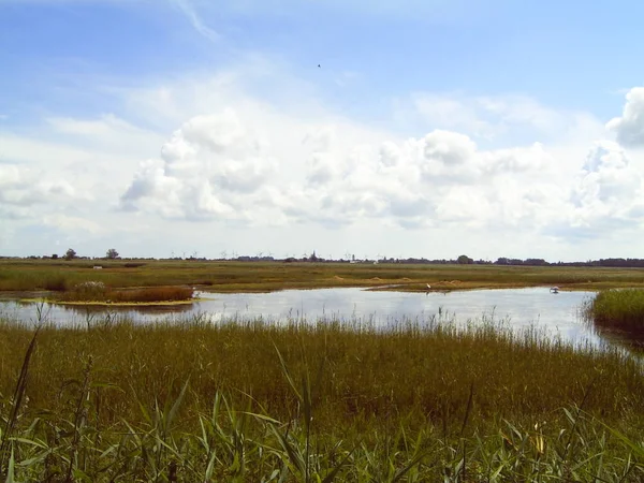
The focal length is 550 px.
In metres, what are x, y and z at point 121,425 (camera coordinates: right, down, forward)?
(-2.12, 1.95, 5.84)

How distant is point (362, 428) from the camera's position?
251 inches

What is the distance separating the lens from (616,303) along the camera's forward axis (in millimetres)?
23766

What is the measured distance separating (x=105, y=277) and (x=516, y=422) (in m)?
40.6

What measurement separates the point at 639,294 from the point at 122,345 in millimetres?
23241

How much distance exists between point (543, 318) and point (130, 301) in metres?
20.2

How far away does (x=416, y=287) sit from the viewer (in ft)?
150

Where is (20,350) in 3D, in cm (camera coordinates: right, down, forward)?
(-575, 208, 1052)

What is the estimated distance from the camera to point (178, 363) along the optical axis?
9195mm

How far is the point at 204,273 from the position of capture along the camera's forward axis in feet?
194

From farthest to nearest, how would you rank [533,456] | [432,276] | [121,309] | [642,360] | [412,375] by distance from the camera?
[432,276] > [121,309] > [642,360] > [412,375] > [533,456]

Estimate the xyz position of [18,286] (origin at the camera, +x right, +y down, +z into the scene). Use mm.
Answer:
(-20477, 3008, 37188)

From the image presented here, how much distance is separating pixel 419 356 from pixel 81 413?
353 inches

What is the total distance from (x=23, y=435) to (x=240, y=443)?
1.50 metres

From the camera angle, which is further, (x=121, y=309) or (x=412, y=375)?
(x=121, y=309)

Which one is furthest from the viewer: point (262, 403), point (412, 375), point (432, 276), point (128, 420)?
point (432, 276)

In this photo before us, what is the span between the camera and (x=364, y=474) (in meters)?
2.87

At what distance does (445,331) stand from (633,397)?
5625 mm

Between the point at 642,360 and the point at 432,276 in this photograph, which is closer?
the point at 642,360

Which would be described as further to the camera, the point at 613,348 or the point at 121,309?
the point at 121,309

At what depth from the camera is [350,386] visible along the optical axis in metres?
8.59

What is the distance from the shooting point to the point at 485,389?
28.7 feet

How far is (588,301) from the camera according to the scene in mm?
31234
